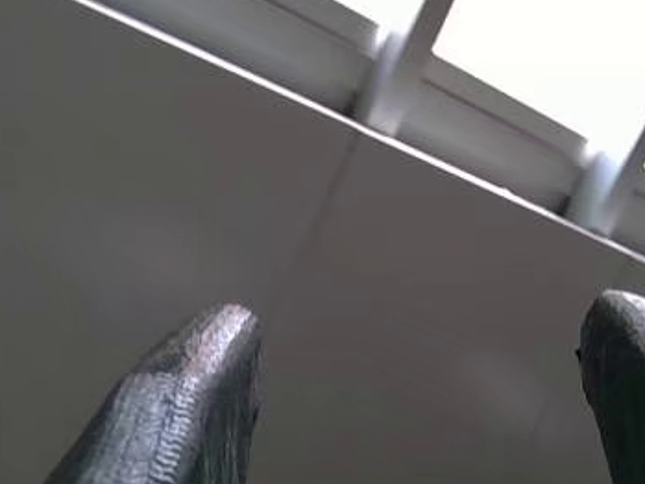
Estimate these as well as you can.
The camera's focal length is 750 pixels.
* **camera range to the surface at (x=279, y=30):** 44.1 cm
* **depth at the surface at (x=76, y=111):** 34.2 cm
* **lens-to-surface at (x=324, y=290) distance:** 40.2 cm
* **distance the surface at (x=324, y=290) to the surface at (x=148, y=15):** 17.5 cm
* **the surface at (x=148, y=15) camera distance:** 41.5 cm
